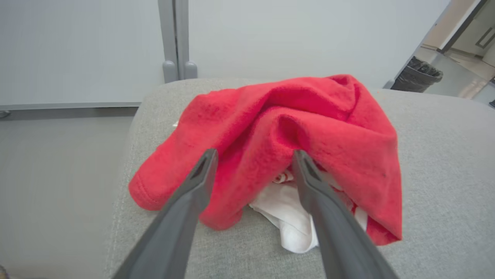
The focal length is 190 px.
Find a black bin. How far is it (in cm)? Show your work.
Pixel: (420, 74)
Opposite edges: (402, 71), (428, 87)
Size in the image = √((428 - 402)² + (87 - 71)²) = 31 px
Physical size ≈ 14.8 cm
Depth = focal length × physical size / size in the image = 190 × 14.8 / 31 = 90.7 cm
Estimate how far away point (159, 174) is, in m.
0.17
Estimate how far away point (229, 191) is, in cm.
14.5
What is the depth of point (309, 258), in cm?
15.8
